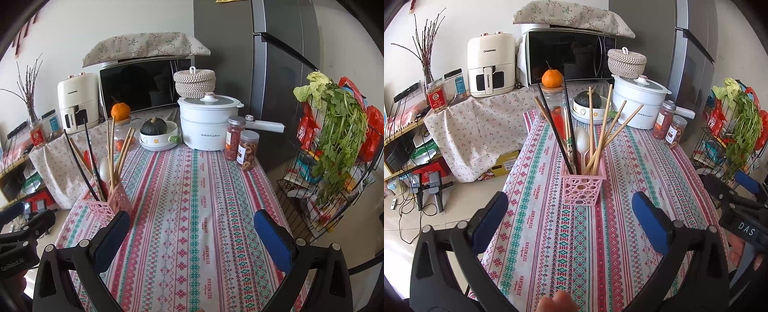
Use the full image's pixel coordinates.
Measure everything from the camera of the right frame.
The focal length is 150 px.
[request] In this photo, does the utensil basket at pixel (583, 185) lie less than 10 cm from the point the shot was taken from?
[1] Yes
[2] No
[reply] 2
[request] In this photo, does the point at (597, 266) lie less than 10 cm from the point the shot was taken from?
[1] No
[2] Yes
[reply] 1
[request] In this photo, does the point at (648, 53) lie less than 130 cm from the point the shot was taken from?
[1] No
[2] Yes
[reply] 2
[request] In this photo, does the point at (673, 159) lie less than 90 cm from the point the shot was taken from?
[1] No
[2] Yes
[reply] 2
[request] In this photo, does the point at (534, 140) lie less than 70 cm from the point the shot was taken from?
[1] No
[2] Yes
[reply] 2
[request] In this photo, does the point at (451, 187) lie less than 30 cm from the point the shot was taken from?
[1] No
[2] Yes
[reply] 1
